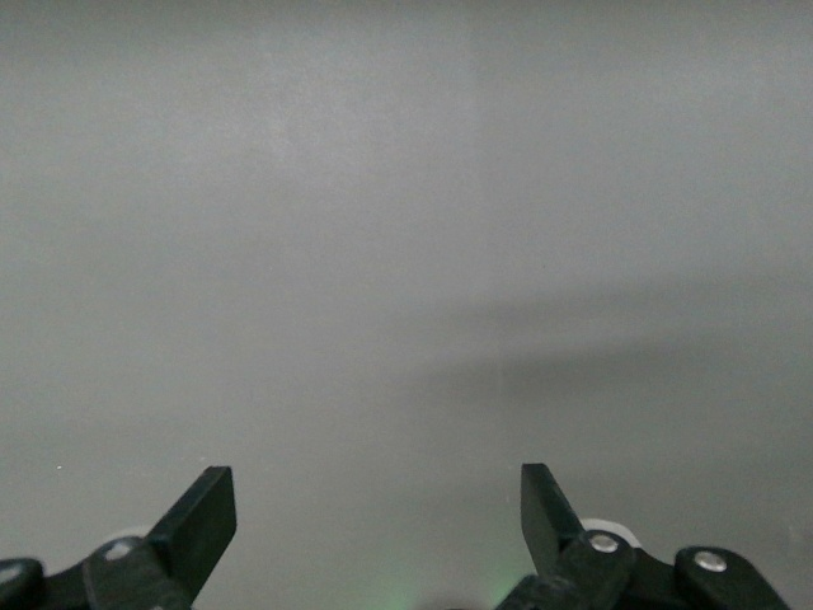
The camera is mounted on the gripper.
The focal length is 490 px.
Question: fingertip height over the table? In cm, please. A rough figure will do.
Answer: The drop is 40 cm.

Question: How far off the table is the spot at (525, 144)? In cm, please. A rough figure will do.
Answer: Its height is 0 cm.

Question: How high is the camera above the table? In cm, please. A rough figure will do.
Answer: It's 55 cm up.

